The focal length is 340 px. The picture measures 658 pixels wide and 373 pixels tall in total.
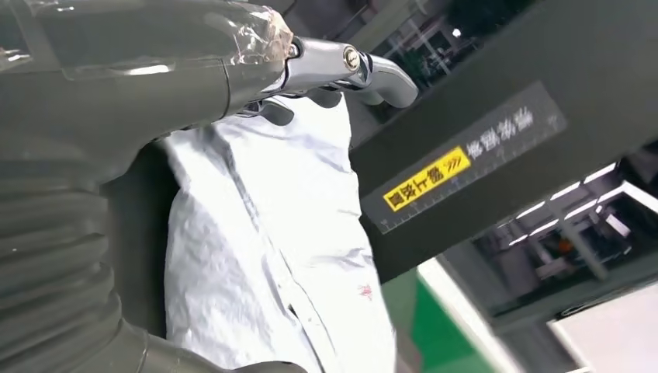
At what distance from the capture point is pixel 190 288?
0.710 ft

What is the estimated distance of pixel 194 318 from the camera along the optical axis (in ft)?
0.682

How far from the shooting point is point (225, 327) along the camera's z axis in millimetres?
207
